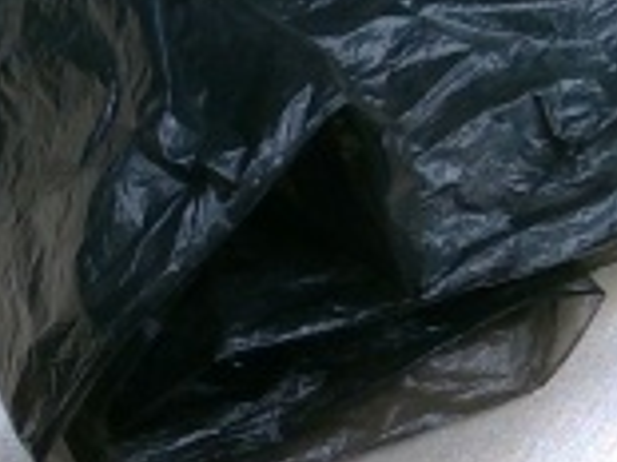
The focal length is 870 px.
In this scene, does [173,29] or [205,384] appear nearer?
[173,29]

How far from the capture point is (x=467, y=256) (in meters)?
0.09

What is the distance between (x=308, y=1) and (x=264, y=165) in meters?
0.04

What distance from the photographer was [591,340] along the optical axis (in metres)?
0.11

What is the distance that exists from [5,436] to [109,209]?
5.1cm

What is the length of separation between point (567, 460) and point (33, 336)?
6.7 centimetres

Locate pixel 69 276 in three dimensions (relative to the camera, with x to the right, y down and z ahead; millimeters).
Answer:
(-18, 3, 63)

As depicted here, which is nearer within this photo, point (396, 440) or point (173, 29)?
point (173, 29)

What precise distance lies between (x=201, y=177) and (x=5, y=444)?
0.06m

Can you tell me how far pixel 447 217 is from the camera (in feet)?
0.28

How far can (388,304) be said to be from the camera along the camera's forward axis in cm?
9.1

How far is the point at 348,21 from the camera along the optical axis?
0.09 meters

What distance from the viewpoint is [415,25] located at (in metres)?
0.09

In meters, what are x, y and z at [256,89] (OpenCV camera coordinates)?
(-0.004, -0.010, 0.062)

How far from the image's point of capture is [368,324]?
3.88 inches

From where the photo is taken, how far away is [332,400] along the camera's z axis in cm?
10.0

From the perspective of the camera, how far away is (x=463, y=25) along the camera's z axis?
0.09m

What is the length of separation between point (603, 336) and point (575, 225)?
0.076 feet

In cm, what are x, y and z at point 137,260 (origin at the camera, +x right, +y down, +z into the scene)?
(-1.2, 0.2, 6.0)
